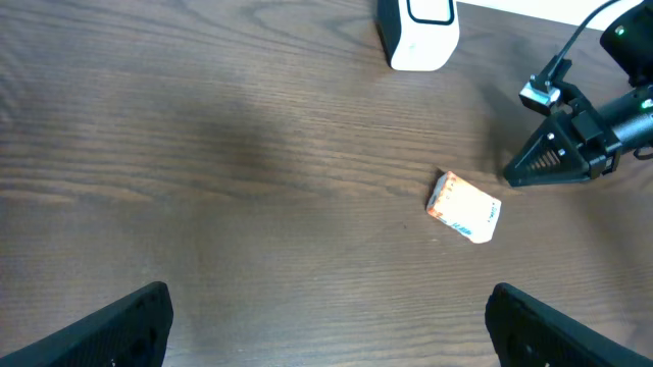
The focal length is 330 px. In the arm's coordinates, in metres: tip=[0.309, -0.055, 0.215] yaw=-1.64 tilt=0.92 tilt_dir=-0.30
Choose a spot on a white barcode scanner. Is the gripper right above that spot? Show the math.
White barcode scanner: at (418, 21)
Going straight down, the gripper lands at: (252, 323)
Error right in the picture ≈ 0.158 m
Error up in the picture ≈ 0.344 m
Picture right, in the arm's axes = (cos(yaw), sin(yaw)) = (cos(-1.64), sin(-1.64)) = (-0.069, -0.998)
Picture up, in the arm's axes = (-sin(yaw), cos(yaw)) = (0.998, -0.069)
Move = error right × picture right + error up × picture up = 0.158 × (-0.069, -0.998) + 0.344 × (0.998, -0.069) = (0.332, -0.181) m
New position = tip + move = (0.309, -0.055) + (0.332, -0.181) = (0.641, -0.236) m
Distance to move = √(0.332² + (-0.181)²) = 0.378 m
Lined up (within 0.02 m)? 0.378 ≥ 0.02, so no
